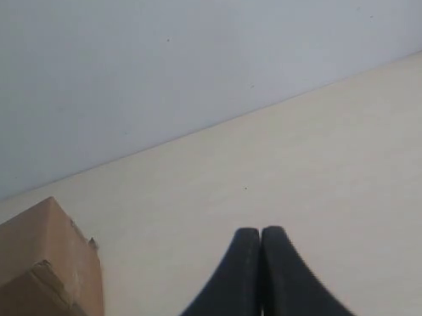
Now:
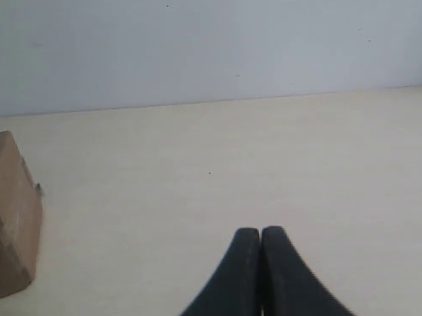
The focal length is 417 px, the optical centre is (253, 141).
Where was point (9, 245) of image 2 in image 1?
[74, 304]
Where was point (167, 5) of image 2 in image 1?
[168, 39]
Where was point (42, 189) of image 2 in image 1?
[96, 242]
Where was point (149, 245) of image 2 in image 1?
[203, 272]
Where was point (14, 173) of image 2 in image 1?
[63, 235]
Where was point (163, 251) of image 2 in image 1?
hidden
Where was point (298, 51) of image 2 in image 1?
[303, 47]
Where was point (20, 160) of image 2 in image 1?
[67, 220]
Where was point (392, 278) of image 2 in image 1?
out of view
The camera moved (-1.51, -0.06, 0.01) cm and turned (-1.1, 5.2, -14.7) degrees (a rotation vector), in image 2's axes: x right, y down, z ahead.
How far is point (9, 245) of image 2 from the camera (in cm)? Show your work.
In image 1: (74, 304)
Lens distortion: small
Corrected for the turn = (74, 304) rotated by (1.1, -5.2, 14.7) degrees = (-8, 245)
Disparity in x = -8 - 9 = -17 px
Pixels from centre = -8 - 253 = -261 px
Depth = (focal length * move right - pixels from centre * move ahead) / disparity = (417 * (-1.51) - (-261) * 0.01) / (-17) = (-629.67 - (-2.61)) / (-17) = -627.06 / (-17) = 36.9 cm
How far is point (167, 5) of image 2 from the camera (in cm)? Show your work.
In image 1: (168, 39)
Lens distortion: small
Corrected for the turn = (168, 39) rotated by (1.1, -5.2, 14.7) degrees = (158, 5)
Disparity in x = 158 - 167 = -9 px, too small to triangulate
Estimated depth: about 63.0 cm
